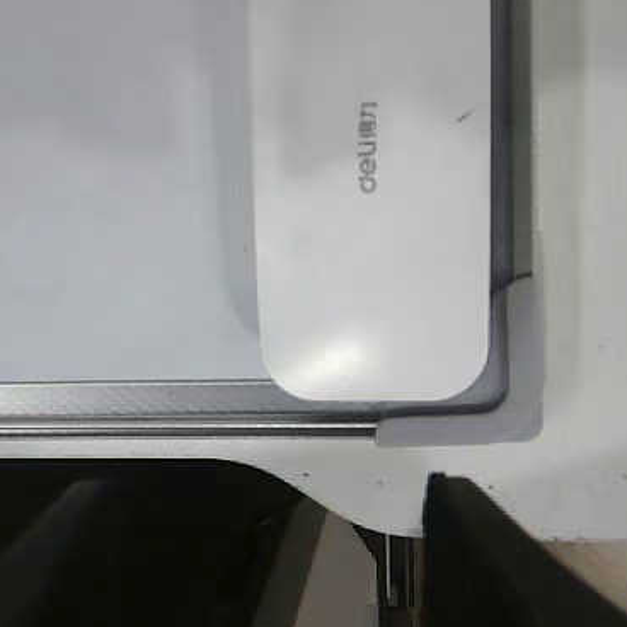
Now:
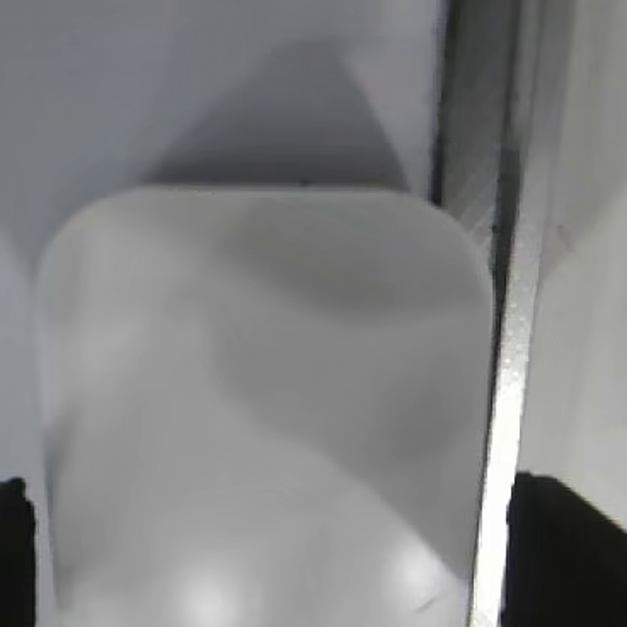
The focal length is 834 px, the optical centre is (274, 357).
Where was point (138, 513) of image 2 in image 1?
[298, 67]
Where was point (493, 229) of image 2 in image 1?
out of view
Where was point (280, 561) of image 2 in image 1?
[376, 92]
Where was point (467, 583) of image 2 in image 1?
[489, 104]
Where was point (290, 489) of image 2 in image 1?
[381, 46]
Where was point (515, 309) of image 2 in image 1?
[526, 15]
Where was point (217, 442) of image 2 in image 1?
[341, 21]
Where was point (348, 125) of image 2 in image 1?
out of view
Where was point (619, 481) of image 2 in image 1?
[619, 154]
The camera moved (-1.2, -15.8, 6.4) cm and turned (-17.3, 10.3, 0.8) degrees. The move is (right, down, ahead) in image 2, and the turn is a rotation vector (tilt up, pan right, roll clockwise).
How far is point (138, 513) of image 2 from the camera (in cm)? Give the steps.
Match in image 1: (298, 67)
Lens distortion: small
Corrected for the turn = (298, 67) rotated by (17.3, -10.3, -0.8) degrees = (130, -266)
Disparity in y = -266 - 513 = -779 px
Pixels from centre = -266 - 357 = -623 px
Depth = (focal length * move down - pixels from centre * move ahead) / disparity = (834 * (-15.8) - (-623) * 6.4) / (-779) = (-13177.2 - (-3987.2)) / (-779) = -9190 / (-779) = 11.8 cm
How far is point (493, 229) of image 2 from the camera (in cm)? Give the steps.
Match in image 1: out of view, so can't triangulate
Depth ≈ 13.8 cm
